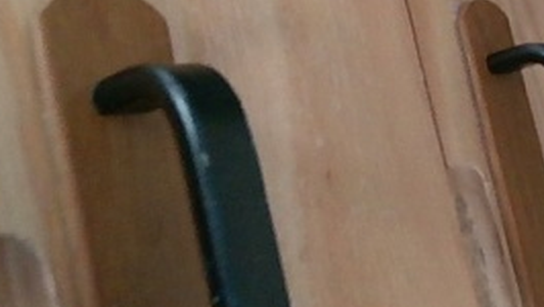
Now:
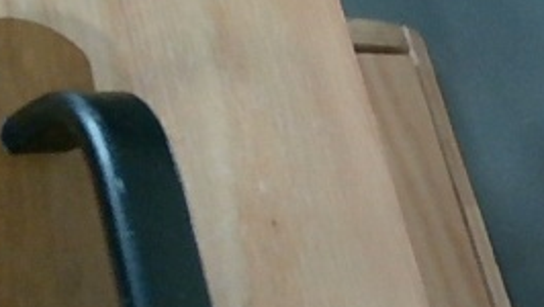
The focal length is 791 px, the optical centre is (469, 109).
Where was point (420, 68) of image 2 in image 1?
out of view
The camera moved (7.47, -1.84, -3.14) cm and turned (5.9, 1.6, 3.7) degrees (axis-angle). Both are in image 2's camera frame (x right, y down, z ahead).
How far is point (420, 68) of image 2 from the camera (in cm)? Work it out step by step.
Match in image 1: out of view, so can't triangulate
Depth by eye: about 43.0 cm
